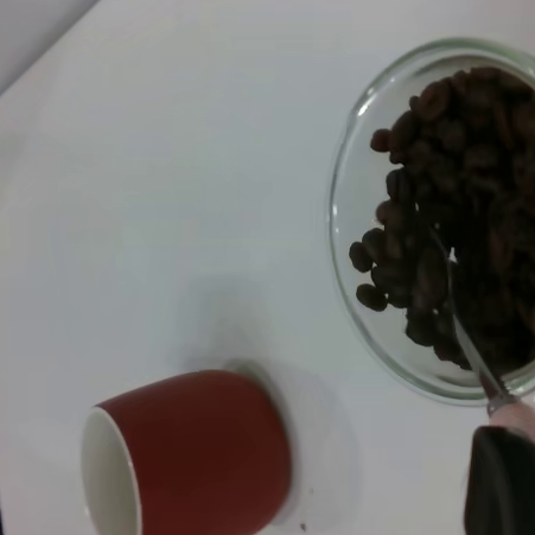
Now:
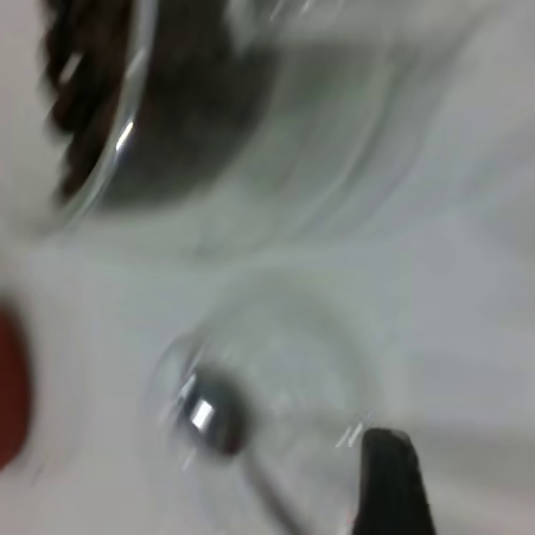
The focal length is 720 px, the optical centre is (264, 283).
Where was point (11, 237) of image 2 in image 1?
[254, 307]
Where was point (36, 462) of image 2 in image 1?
[297, 516]
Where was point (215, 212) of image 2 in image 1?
hidden
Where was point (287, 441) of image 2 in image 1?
out of view
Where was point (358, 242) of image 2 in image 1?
out of view
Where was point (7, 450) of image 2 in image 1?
[274, 507]
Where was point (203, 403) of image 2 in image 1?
hidden
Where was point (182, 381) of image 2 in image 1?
hidden
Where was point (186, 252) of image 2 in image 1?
hidden
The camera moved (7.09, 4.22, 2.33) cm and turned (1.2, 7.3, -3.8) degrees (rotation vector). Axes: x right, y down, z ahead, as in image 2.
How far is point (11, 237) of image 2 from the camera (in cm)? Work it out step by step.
Match in image 1: (254, 307)
Lens distortion: small
Without the rotation = (254, 307) rotated by (-1.2, -7.3, 3.8) degrees = (159, 319)
Parallax in x = 159 - 11 = 148 px
Pixels from centre = 159 - 264 = -105 px
Depth = (focal length · move right - pixels from centre · move ahead) / parallax = (720 · 7.09 - (-105) · 2.33) / 148 = (5104.8 - (-244.65)) / 148 = 5349.45 / 148 = 36.1 cm
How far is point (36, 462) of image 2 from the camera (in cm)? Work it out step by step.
Match in image 1: (297, 516)
Lens distortion: small
Without the rotation = (297, 516) rotated by (-1.2, -7.3, 3.8) degrees = (189, 532)
Parallax in x = 189 - 36 = 153 px
Pixels from centre = 189 - 264 = -75 px
Depth = (focal length · move right - pixels from centre · move ahead) / parallax = (720 · 7.09 - (-75) · 2.33) / 153 = (5104.8 - (-174.75)) / 153 = 5279.55 / 153 = 34.5 cm
